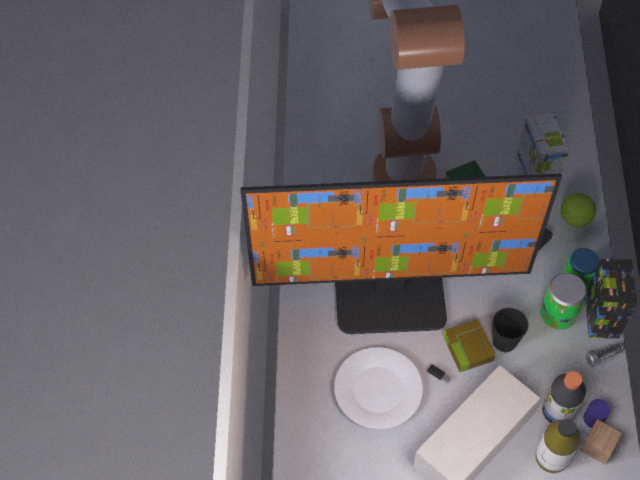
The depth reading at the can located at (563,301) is 2.1m.
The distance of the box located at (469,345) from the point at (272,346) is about 0.9m.
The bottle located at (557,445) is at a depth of 2.0m.
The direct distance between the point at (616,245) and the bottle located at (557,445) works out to 1.3m.
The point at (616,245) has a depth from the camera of 3.1m.
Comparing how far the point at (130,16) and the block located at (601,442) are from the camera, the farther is the point at (130,16).
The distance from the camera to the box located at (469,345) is 2.2m.
